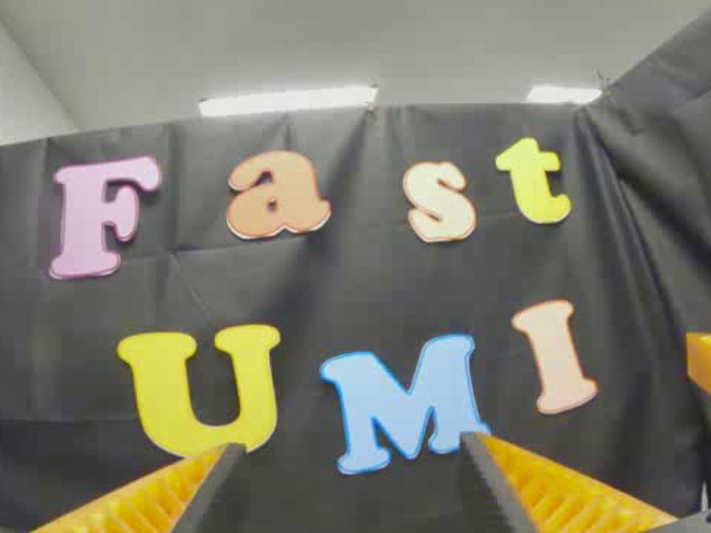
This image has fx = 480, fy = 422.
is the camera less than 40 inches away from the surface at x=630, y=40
No.
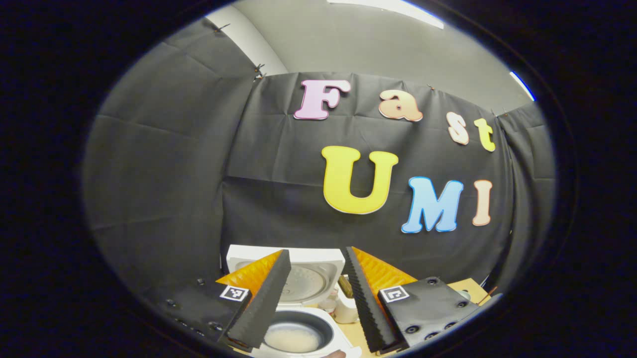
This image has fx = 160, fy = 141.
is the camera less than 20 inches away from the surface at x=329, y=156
No.
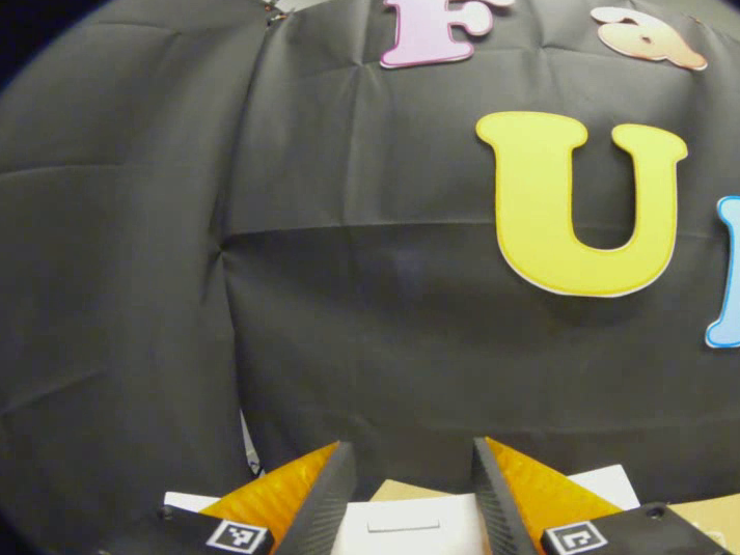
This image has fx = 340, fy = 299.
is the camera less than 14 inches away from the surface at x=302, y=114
No.
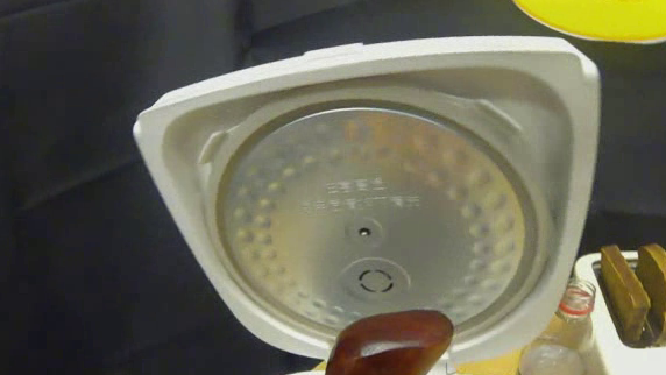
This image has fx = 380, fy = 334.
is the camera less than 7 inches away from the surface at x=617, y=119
No.
